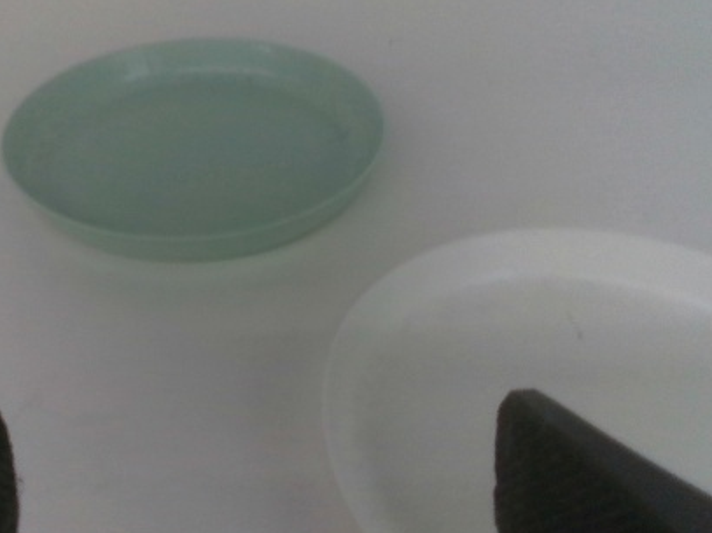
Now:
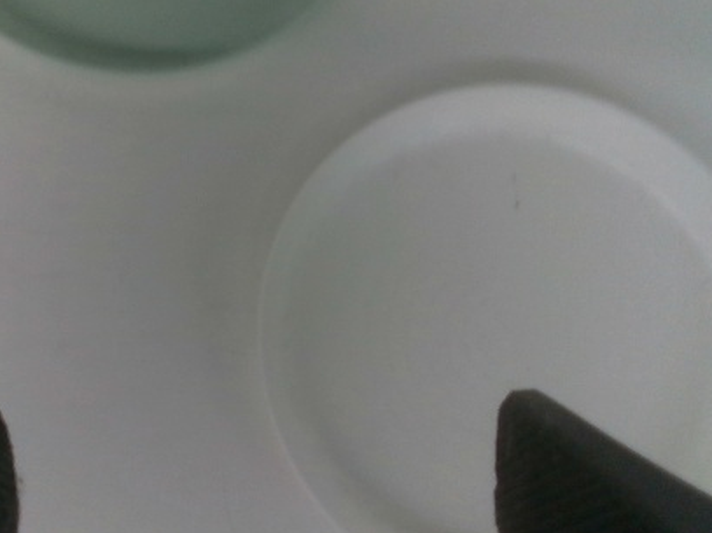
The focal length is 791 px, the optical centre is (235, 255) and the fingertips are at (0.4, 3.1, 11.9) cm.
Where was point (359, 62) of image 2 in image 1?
[394, 244]
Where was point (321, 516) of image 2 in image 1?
out of view
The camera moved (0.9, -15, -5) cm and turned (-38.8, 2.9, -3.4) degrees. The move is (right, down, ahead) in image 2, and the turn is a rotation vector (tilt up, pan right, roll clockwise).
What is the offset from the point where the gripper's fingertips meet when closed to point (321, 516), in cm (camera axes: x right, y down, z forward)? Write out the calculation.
Same point in image 1: out of view, so can't triangulate
Depth by eye ≈ 28.5 cm
Right of the camera = (x - centre x) × depth / focal length = (321 - 235) × 28.5 / 791 = 3.1 cm
Down from the camera = (y - centre y) × depth / focal length = (516 - 255) × 28.5 / 791 = 9.4 cm
From the fingertips = (right, down, depth) - fingertips = (3.1, 9.4, 28.5) - (0.4, 3.1, 11.9) = (2.7, 6.3, 16.6) cm
Is that point where the fingertips would close? no
